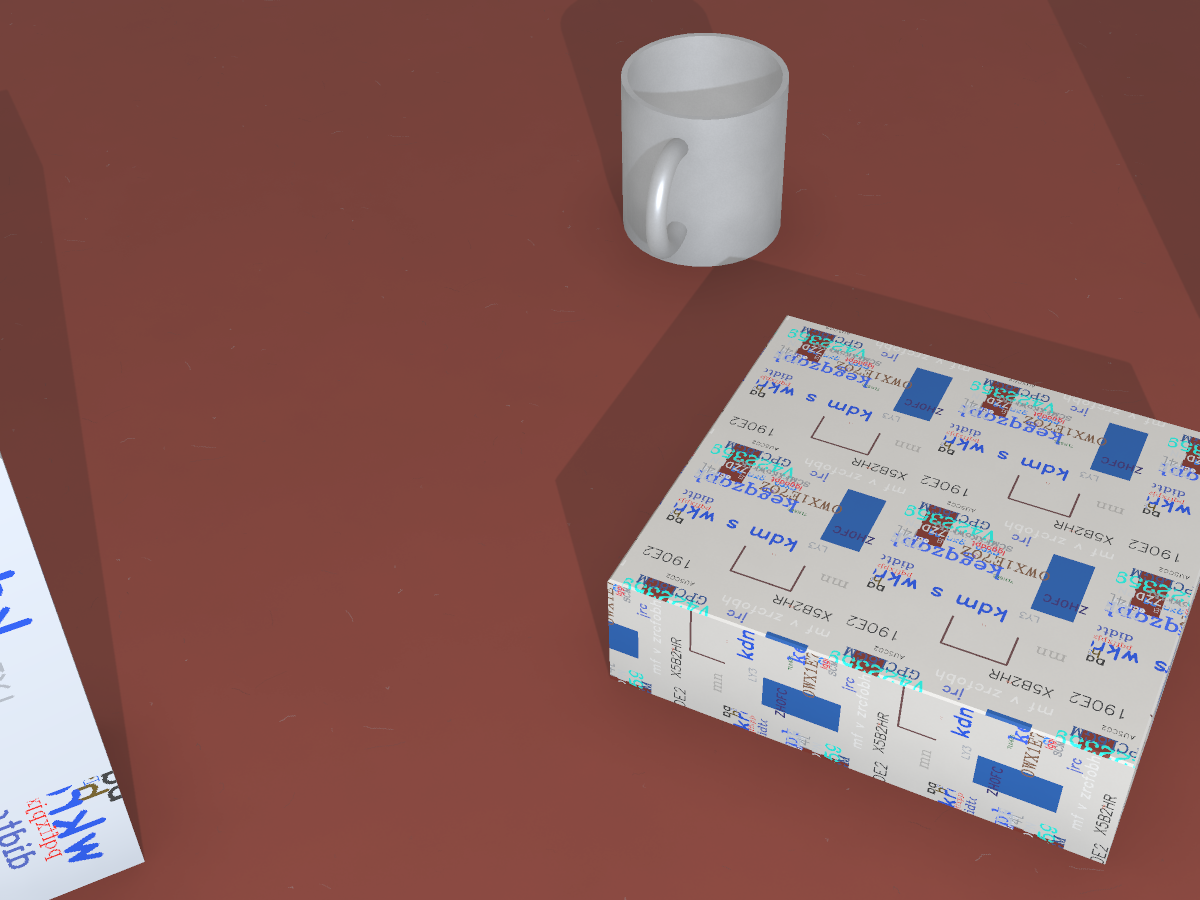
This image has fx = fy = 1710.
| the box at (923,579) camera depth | 612 millimeters. |
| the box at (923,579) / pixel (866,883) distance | 108 millimeters. |
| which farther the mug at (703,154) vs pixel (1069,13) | Pixel (1069,13). |
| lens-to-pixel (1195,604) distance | 675 millimeters. |
